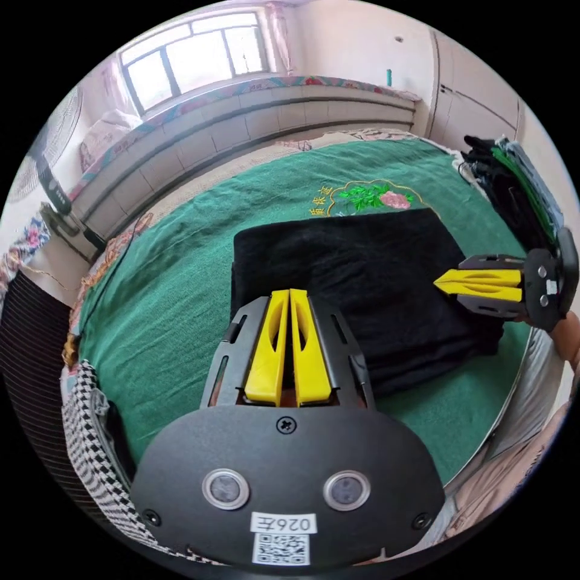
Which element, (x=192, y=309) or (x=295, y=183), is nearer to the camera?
(x=192, y=309)

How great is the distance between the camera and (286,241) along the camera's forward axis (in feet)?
0.82

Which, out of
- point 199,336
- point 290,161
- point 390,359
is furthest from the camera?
point 290,161

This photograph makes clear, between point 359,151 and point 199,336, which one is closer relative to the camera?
point 199,336

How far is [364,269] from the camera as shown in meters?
0.24

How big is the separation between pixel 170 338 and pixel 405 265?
45.5 centimetres

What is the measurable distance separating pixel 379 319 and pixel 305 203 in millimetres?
330

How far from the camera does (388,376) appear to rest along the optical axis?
0.19 metres

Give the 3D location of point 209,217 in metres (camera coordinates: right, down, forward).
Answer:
(-0.226, -0.214, 0.410)

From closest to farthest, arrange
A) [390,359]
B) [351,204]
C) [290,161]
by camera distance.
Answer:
1. [390,359]
2. [351,204]
3. [290,161]

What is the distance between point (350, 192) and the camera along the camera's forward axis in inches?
15.40

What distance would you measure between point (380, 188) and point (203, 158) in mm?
1285

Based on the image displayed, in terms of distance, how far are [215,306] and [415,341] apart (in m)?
0.34

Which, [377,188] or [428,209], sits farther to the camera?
[377,188]

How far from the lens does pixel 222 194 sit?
0.44 metres

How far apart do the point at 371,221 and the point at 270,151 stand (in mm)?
661

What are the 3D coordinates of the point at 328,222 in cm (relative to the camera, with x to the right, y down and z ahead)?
(6.3, -12.3, 26.9)

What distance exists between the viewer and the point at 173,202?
0.54 meters

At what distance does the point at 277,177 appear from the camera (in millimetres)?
439

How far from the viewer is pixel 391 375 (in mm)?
191

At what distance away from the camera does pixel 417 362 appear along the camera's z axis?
193 mm

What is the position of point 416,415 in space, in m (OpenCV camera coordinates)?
(0.183, 0.177, 0.169)

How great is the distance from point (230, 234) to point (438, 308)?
0.46 m
